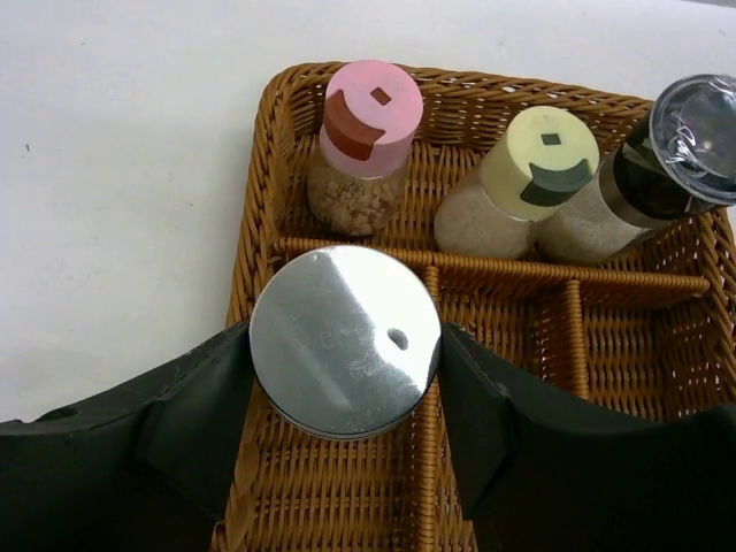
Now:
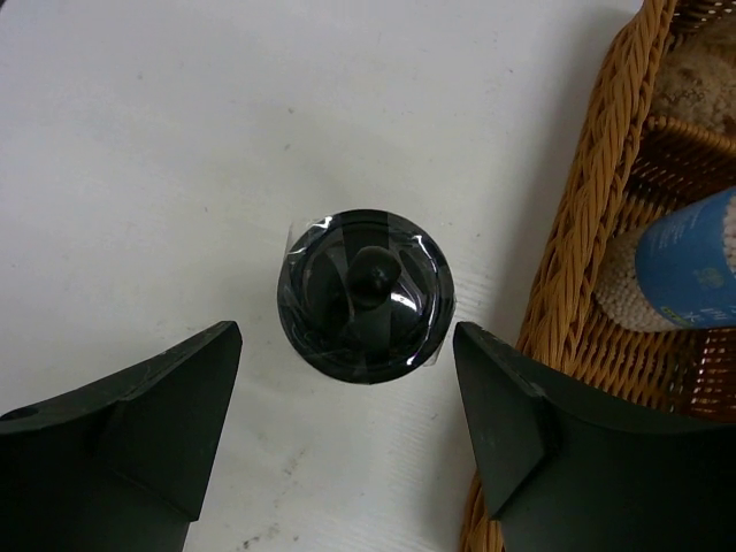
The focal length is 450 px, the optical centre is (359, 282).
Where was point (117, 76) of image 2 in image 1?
out of view
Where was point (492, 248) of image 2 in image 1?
hidden
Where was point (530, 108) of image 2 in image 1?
[215, 234]
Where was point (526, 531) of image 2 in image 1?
on the gripper
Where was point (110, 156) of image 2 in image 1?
out of view
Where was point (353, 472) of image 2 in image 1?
out of view
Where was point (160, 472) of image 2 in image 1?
on the gripper
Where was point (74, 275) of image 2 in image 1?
out of view
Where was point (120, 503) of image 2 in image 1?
on the gripper
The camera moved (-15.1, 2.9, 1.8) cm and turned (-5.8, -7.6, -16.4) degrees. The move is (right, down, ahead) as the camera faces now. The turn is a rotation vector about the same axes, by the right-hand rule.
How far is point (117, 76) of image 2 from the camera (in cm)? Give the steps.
In image 1: out of view, so can't triangulate
Depth ≈ 28.2 cm
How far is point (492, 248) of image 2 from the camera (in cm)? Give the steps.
In image 1: hidden, so can't triangulate
Depth ≈ 27.2 cm
